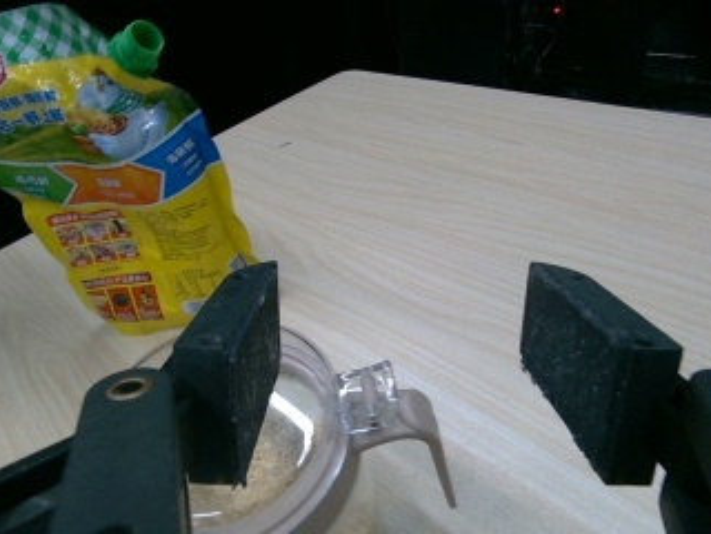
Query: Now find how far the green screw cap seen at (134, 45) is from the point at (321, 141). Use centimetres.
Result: approximately 31.7 cm
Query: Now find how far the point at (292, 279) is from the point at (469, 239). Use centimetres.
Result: approximately 13.7 cm
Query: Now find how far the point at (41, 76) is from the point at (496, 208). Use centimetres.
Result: approximately 31.2 cm
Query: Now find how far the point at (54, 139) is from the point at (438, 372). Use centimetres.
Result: approximately 24.7 cm
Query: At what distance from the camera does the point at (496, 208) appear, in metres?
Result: approximately 0.389 m
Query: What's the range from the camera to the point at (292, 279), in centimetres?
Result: approximately 36.3 cm
